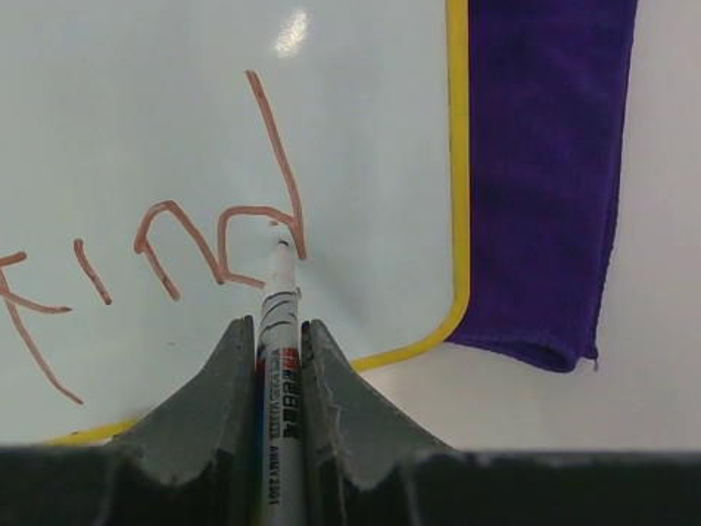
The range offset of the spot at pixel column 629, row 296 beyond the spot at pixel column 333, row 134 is 7.4 centimetres.
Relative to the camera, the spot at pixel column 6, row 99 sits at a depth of 17.2 centimetres.
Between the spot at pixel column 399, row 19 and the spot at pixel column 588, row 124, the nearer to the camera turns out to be the spot at pixel column 399, row 19.
